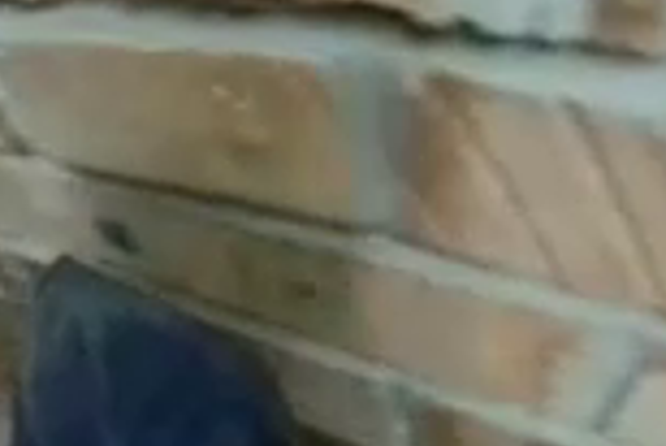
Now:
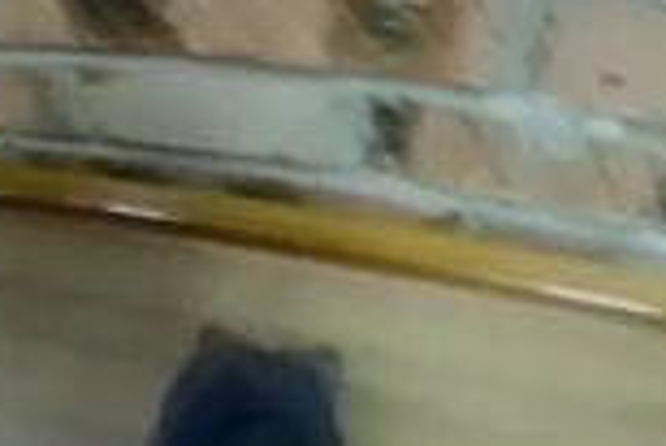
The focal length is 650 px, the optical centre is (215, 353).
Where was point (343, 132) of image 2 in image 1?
out of view
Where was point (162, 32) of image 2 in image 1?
out of view
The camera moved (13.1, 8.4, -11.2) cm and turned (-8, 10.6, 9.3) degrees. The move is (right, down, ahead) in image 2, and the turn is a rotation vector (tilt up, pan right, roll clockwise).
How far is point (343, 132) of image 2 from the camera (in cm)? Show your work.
In image 1: out of view, so can't triangulate
Depth ~ 25.6 cm
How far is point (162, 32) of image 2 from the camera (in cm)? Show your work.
In image 1: out of view, so can't triangulate
Depth ~ 23.3 cm
